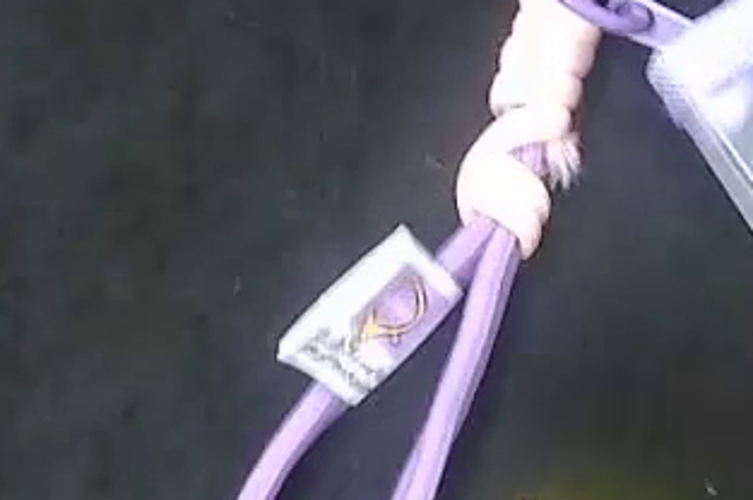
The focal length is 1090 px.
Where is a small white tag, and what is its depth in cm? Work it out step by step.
Position in the image: (393, 296)
Edge pixels: (312, 378), (433, 257)
Size in pixels = sqrt((433 - 312)**2 + (378 - 257)**2) = 171 px
Real size ~ 3.1 cm
Depth = focal length * real size / size in pixels = 1090 * 3.1 / 171 = 19.8 cm
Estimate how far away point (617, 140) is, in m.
0.201
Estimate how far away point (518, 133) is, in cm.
19.7
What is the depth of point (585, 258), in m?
0.200
